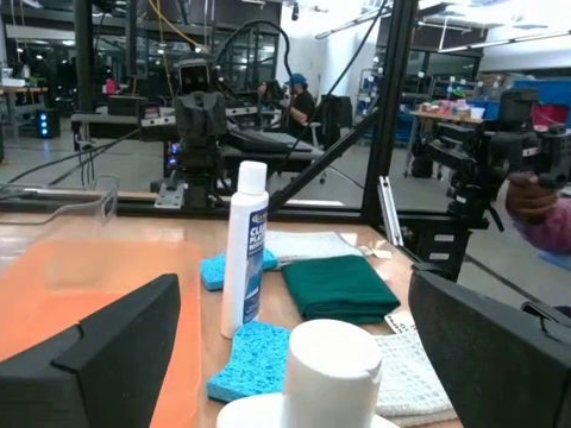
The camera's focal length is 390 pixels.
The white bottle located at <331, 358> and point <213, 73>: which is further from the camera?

Point <213, 73>.

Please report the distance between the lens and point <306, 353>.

106 millimetres.

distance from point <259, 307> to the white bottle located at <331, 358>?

364 millimetres.

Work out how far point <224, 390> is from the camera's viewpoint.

312 millimetres.

